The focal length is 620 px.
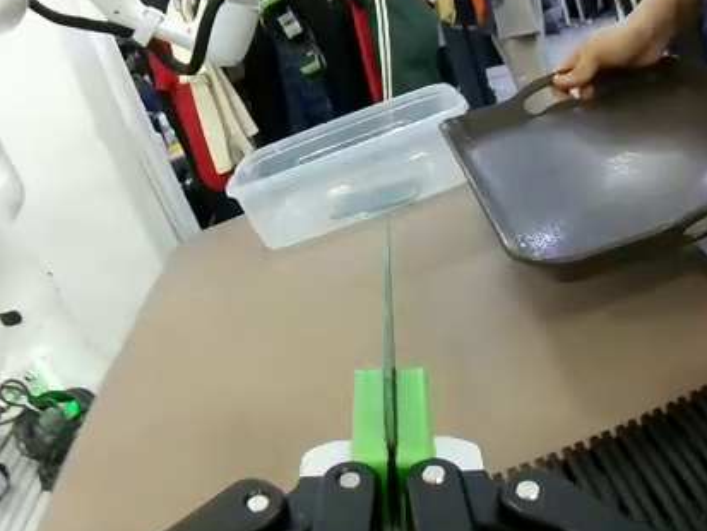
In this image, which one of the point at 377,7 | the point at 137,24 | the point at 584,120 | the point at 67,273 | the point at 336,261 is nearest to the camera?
the point at 584,120

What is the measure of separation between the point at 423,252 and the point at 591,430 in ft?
1.101

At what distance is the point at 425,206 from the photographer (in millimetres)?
764

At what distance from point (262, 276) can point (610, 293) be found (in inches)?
17.08

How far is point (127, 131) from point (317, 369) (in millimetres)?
1769

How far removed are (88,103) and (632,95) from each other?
167.8cm

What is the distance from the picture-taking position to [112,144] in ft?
6.178

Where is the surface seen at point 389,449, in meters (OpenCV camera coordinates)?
(0.008, 0.041, 0.132)

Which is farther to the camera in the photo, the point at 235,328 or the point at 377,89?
the point at 377,89

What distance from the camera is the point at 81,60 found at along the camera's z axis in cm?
179.9

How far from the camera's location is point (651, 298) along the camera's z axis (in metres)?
0.420

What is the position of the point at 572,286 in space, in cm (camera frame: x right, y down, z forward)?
(17.6, 1.8, 47.7)

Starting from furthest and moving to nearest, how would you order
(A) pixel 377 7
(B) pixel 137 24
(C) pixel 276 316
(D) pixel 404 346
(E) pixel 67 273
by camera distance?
1. (E) pixel 67 273
2. (A) pixel 377 7
3. (B) pixel 137 24
4. (C) pixel 276 316
5. (D) pixel 404 346

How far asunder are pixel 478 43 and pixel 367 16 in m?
1.879

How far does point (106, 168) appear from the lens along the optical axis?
185.8 cm

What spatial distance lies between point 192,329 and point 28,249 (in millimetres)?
410

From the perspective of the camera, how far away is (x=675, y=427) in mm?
301

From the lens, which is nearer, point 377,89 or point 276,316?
point 276,316

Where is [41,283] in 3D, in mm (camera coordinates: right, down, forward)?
(-496, 33, 901)

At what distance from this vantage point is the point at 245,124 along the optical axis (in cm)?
197.9

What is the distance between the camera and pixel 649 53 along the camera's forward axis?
0.581m

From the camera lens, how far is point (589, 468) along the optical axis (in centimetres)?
30.0

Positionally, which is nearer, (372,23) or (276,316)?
(276,316)
